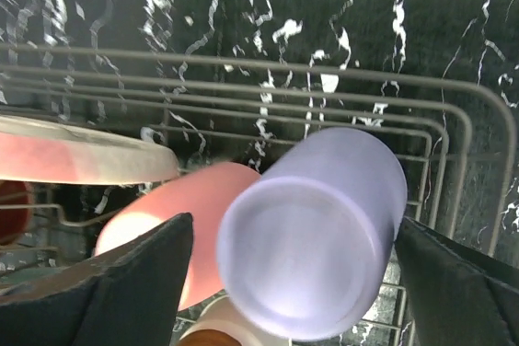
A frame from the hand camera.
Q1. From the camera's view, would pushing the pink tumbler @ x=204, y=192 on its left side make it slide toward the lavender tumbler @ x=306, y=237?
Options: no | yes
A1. yes

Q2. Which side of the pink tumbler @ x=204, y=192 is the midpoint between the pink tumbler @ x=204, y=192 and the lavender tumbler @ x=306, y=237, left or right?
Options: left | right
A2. right

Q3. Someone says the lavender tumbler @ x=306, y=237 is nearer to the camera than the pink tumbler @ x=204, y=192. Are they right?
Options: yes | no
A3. yes

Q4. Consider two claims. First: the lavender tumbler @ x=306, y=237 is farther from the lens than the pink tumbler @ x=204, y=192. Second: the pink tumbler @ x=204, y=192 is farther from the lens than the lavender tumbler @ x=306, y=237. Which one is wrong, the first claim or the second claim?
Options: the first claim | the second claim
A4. the first claim

